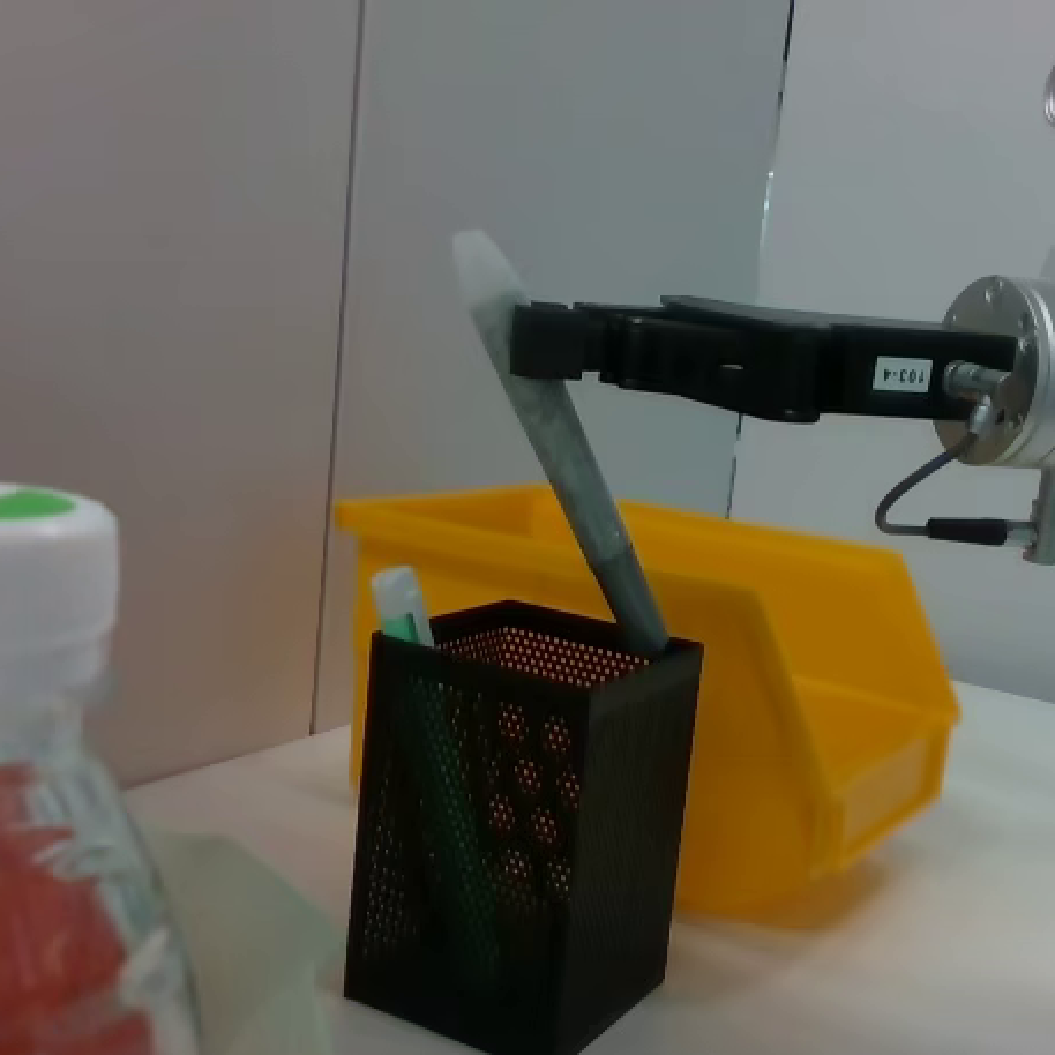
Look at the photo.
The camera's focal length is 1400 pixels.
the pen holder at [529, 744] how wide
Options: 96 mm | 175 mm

96 mm

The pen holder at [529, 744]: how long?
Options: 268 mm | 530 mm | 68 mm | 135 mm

135 mm

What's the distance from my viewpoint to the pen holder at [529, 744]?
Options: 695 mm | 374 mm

374 mm

